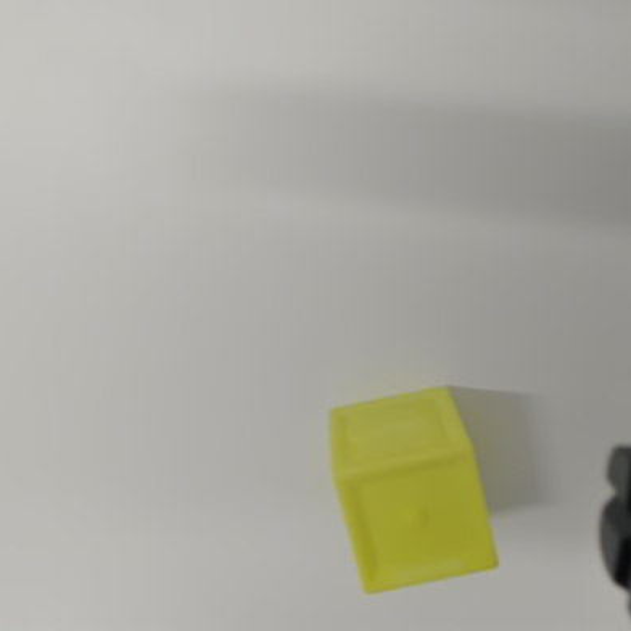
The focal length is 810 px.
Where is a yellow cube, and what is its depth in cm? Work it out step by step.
Position in the image: (403, 466)
Endpoints: (388, 398), (429, 580)
Size in pixels = √((429 − 388)² + (580 − 398)²) = 187 px
True size ≈ 7.3 cm
Distance = focal length × true size ÷ size in pixels = 810 × 7.3 ÷ 187 = 31.6 cm
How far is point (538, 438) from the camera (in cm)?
36.1
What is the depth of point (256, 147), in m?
0.334
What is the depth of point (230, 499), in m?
0.371
